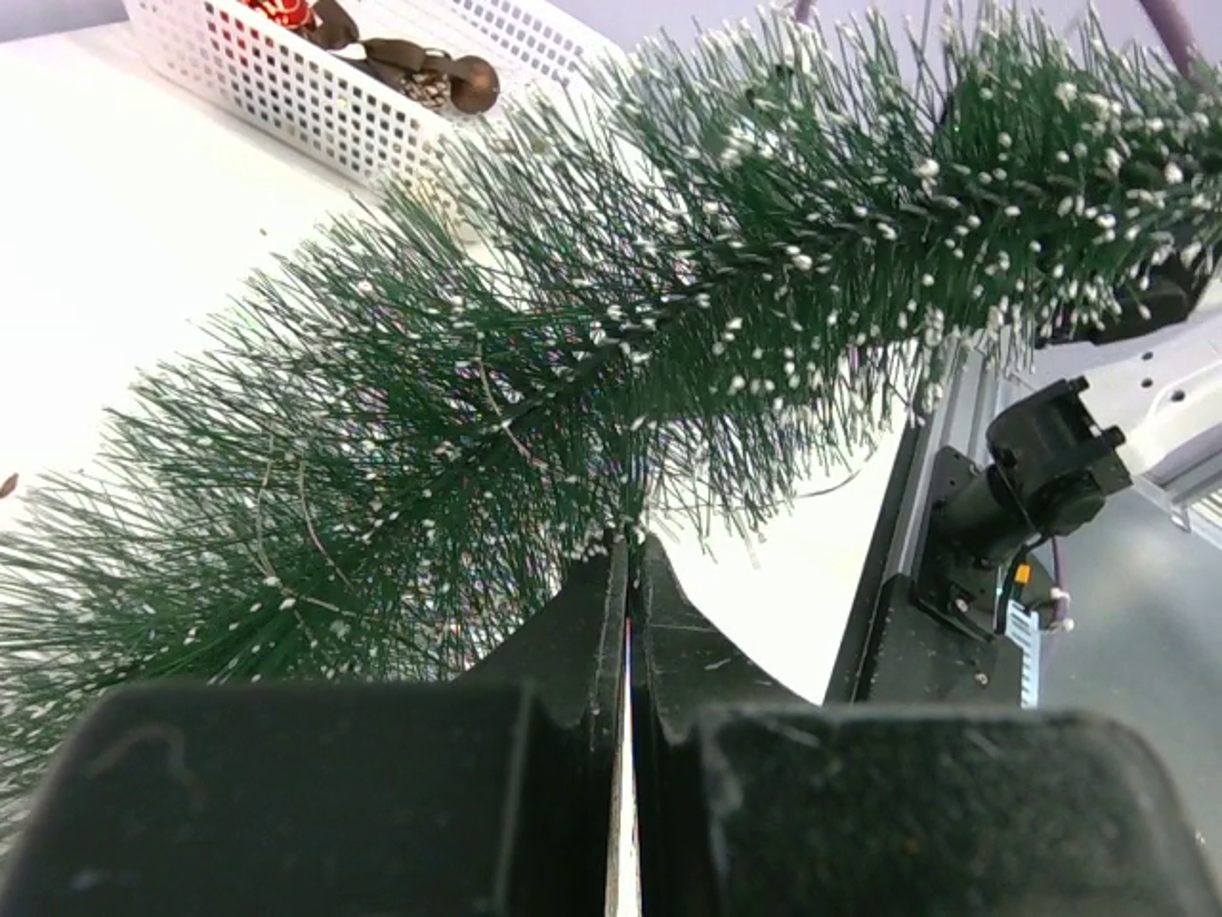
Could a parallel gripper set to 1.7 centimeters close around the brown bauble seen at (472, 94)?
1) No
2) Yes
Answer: 1
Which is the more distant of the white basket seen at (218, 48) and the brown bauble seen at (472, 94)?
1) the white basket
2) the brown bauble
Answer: 2
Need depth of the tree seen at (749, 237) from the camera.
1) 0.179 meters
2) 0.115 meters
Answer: 2
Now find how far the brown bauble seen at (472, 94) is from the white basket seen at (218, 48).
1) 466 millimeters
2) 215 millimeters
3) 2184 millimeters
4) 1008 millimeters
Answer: 2
